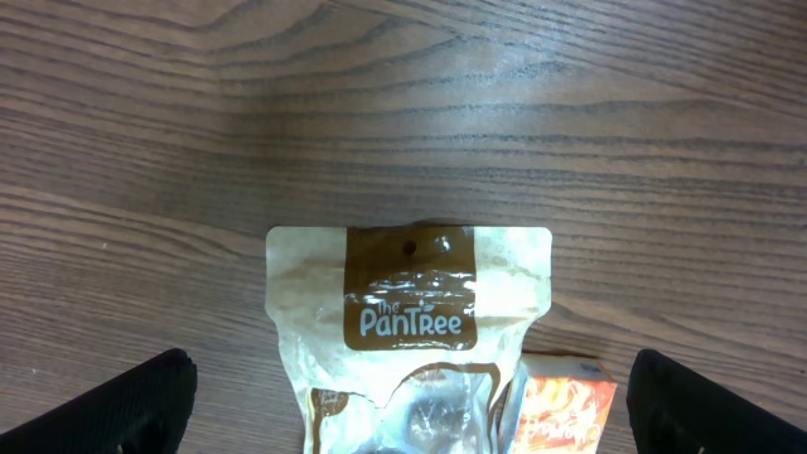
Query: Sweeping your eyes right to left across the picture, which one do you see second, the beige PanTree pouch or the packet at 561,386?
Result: the beige PanTree pouch
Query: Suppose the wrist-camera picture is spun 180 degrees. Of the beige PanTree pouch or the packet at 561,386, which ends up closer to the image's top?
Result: the packet
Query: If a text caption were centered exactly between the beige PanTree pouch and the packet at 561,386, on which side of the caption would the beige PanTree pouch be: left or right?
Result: left
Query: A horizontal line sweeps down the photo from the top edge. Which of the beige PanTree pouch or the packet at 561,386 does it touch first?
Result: the beige PanTree pouch
